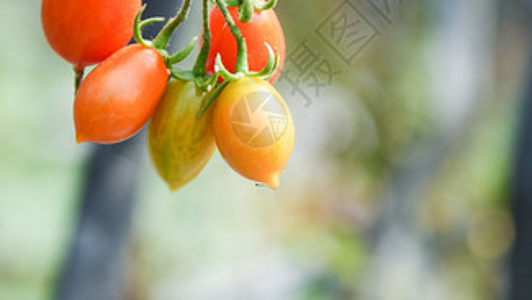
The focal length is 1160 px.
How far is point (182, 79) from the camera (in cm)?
36.0
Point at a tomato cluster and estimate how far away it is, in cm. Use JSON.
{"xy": [146, 77], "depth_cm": 35.4}
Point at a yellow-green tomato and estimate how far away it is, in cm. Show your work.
Pixel: (180, 135)
Opposite edges: (177, 189), (182, 82)
Size in pixels = sqrt((182 - 177)**2 + (189 - 82)**2) = 107 px
Actual size ~ 3.3 cm
Depth = focal length * actual size / size in pixels = 1160 * 3.3 / 107 = 35.8 cm
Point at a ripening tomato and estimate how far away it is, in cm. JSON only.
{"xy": [90, 4], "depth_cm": 35.3}
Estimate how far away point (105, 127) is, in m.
0.346
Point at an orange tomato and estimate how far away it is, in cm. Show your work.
Pixel: (254, 130)
Opposite edges: (238, 81), (272, 187)
Size in pixels = sqrt((272 - 238)**2 + (187 - 81)**2) = 111 px
Actual size ~ 3.3 cm
Depth = focal length * actual size / size in pixels = 1160 * 3.3 / 111 = 34.5 cm
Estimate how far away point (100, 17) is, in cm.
35.5
